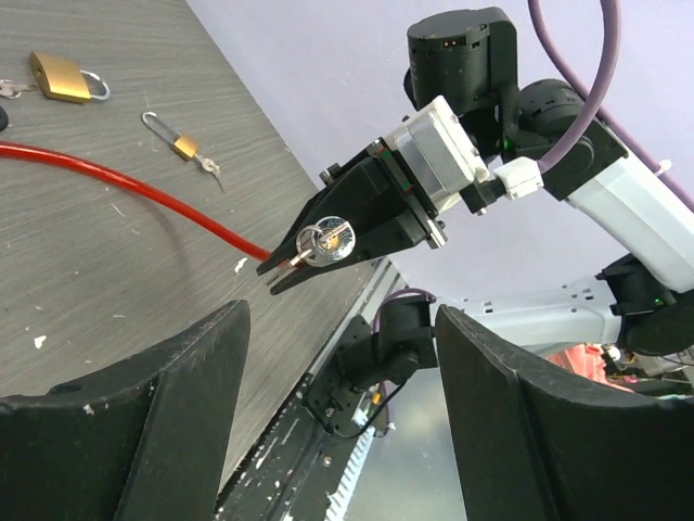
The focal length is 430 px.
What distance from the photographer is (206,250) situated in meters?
0.490

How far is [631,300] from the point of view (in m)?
0.424

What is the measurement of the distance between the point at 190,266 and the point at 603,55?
0.405 meters

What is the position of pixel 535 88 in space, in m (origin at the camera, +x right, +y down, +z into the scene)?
(0.148, -0.137, 0.331)

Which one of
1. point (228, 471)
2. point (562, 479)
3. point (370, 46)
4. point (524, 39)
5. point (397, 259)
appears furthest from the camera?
point (397, 259)

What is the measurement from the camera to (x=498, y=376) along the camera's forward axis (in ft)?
0.283

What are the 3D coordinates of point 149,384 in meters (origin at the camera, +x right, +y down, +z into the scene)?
(-0.036, 0.022, 0.076)

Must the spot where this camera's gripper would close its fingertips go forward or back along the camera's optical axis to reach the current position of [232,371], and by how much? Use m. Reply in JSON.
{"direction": "back", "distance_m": 0.024}

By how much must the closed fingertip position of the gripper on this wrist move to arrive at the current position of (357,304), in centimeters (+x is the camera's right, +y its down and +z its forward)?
(1.9, 5.0, 53.7)

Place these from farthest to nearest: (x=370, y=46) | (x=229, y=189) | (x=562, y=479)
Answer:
(x=370, y=46), (x=229, y=189), (x=562, y=479)

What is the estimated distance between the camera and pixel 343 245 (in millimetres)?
230

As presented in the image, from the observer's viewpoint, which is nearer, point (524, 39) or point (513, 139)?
point (513, 139)

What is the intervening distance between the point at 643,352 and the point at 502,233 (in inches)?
13.98

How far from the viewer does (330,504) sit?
0.455 meters

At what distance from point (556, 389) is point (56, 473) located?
3.03 inches

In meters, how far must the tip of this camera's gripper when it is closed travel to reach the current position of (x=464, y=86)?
0.208

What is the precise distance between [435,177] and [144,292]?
1.026ft

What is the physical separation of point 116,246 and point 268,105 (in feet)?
1.491

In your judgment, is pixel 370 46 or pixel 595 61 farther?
pixel 370 46

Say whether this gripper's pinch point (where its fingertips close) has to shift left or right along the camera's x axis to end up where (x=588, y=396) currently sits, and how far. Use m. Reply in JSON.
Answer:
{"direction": "right", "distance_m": 0.041}

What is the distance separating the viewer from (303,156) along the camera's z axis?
770 millimetres

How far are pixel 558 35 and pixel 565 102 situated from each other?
0.393 meters

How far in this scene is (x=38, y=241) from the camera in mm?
351

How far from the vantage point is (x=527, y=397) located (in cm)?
7.3

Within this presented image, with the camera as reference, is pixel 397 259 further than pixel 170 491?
Yes

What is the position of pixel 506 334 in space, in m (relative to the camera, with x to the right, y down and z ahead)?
(0.174, 0.079, 0.461)

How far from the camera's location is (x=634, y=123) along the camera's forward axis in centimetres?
62.1
